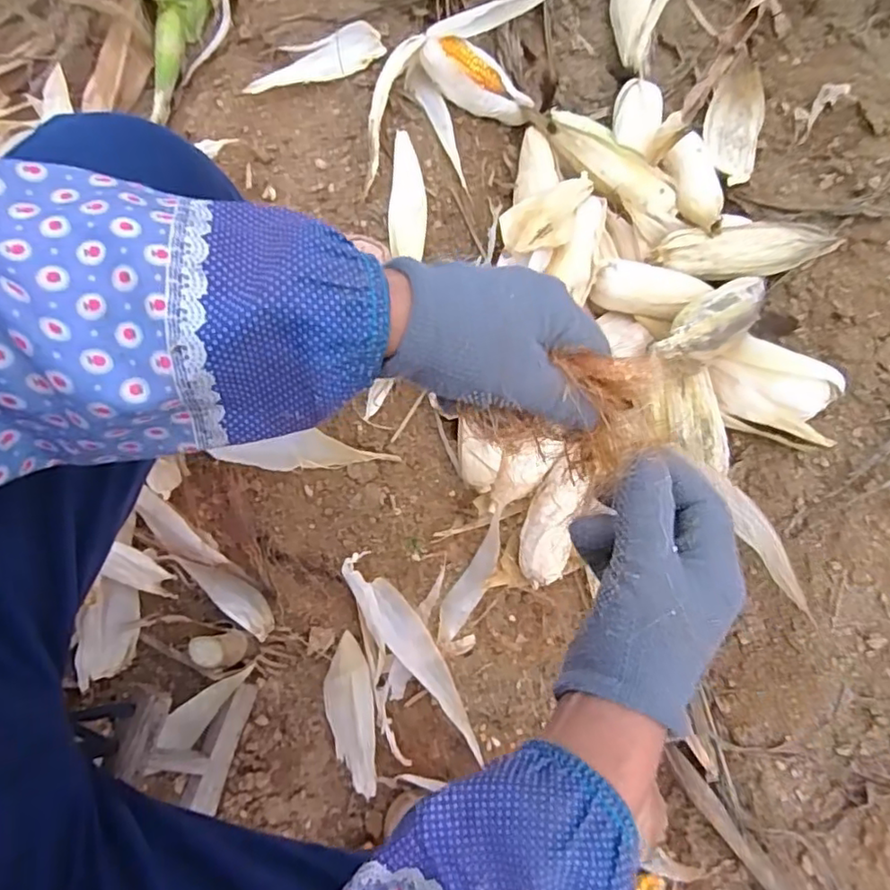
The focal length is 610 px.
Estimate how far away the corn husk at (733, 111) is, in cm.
85.4
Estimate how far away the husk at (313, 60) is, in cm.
80.9
